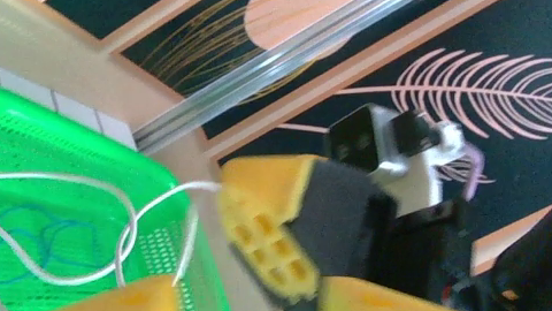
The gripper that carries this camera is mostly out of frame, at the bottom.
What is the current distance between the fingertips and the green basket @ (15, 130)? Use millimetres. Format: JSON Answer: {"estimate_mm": 393}
